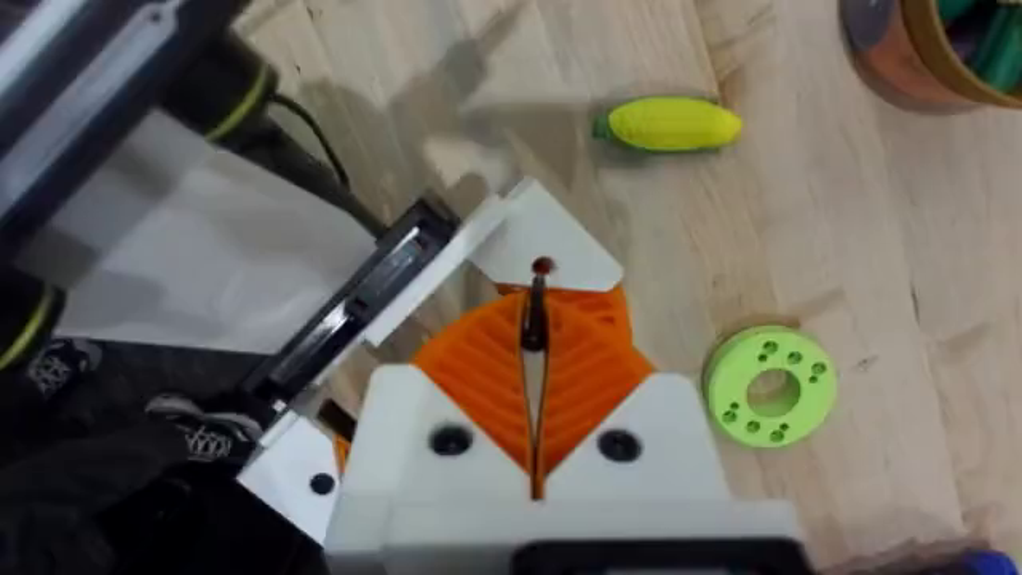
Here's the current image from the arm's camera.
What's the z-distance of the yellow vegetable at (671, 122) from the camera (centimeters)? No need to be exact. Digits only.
34
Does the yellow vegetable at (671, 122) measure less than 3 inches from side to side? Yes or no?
Yes.
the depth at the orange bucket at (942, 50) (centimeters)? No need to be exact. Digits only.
27
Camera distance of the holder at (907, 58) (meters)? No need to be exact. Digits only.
0.29
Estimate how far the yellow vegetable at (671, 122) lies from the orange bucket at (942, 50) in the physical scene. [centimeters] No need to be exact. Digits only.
13
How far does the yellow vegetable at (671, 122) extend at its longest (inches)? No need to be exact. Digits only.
4
